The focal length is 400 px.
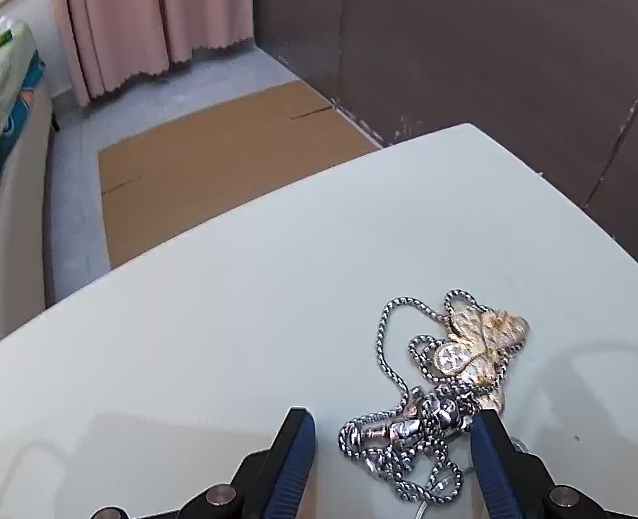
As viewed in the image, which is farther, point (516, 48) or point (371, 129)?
point (371, 129)

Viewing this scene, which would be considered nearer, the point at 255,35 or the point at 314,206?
the point at 314,206

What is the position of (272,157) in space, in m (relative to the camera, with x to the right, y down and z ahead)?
(-0.118, -0.246, 0.949)

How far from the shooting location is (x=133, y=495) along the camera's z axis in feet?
0.35

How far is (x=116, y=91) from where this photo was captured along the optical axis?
132.5cm

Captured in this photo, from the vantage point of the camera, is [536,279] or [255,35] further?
[255,35]

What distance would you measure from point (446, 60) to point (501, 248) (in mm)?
629

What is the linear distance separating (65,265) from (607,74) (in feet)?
3.42

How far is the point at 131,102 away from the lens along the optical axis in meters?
1.24

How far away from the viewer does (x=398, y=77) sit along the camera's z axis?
31.43 inches

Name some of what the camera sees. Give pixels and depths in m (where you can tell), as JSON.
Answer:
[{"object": "gold butterfly", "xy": [491, 338], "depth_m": 0.133}, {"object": "silver chain", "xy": [382, 350]}, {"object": "white table", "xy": [160, 358], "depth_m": 0.140}]

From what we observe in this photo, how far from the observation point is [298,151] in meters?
0.96

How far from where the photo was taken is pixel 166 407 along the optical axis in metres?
0.13

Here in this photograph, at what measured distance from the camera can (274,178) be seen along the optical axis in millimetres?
899

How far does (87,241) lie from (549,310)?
92.4cm

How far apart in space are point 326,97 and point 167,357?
1115mm

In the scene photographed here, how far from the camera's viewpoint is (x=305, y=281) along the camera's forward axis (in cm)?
15.8

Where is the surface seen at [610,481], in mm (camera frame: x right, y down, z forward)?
(100, 76, 96)
